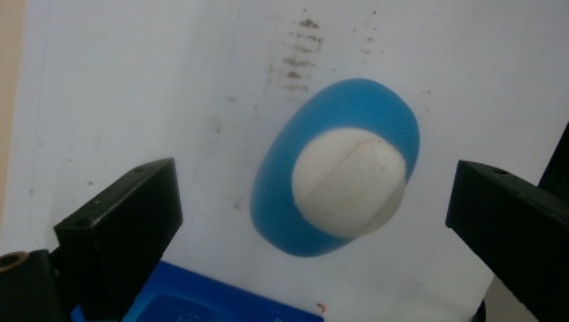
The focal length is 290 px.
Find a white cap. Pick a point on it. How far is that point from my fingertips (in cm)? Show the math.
Where the fingertips would meet: pixel (309, 180), depth ≈ 11.4 cm
White cap: pixel (349, 181), depth ≈ 7.6 cm
Forward = object depth - fingertip depth = 7.6 - 11.4 = -3.8 cm
Right of the fingertips ≈ 0.7 cm
Down from the fingertips ≈ -0.2 cm
Straight-line distance = √(forward² + right² + down²) = √((-3.8)² + 0.7² + (-0.2)²) = 3.9 cm
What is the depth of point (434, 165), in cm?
26.5
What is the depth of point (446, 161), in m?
0.263
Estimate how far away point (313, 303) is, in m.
0.299
